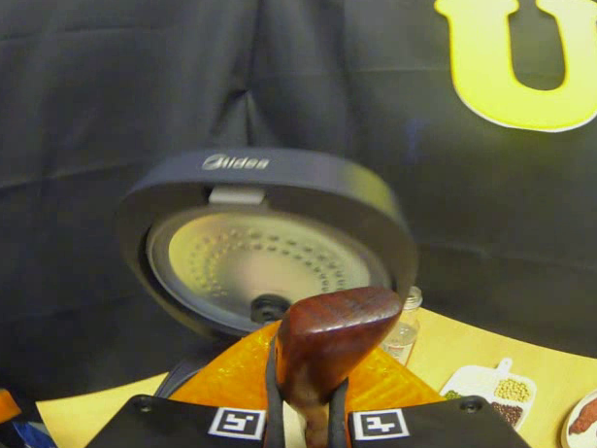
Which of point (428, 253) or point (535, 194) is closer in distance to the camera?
point (535, 194)

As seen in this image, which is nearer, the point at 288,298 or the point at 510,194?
the point at 288,298

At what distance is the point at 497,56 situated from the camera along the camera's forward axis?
0.432 meters

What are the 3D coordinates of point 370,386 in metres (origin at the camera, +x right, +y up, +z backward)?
(0.024, -0.064, -0.091)

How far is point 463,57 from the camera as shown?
1.613 ft

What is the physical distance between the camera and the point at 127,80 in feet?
2.253

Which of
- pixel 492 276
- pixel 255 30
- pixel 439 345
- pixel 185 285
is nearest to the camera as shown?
pixel 185 285

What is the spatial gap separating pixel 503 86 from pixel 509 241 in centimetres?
38.8

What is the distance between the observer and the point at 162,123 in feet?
2.605

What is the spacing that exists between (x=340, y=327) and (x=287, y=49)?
2.970 feet

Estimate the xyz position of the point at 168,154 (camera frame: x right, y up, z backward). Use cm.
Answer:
(-38.1, 22.3, -83.1)

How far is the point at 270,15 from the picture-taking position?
74.9 cm

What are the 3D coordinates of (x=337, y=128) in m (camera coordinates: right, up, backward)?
(0.099, 0.274, -0.759)

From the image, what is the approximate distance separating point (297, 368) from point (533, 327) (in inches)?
33.20

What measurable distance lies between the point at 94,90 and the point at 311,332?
2.958 ft

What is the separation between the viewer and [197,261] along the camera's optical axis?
1.108 feet

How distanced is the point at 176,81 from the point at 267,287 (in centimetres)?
76.1

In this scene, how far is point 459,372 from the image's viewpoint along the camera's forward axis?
16.38 inches

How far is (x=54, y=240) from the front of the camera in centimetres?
66.8

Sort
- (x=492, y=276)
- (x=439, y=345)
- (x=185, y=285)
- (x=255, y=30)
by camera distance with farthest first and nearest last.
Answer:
(x=255, y=30) → (x=492, y=276) → (x=439, y=345) → (x=185, y=285)

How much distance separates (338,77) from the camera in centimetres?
70.9

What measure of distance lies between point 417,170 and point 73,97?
919mm

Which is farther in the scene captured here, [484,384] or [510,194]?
[510,194]
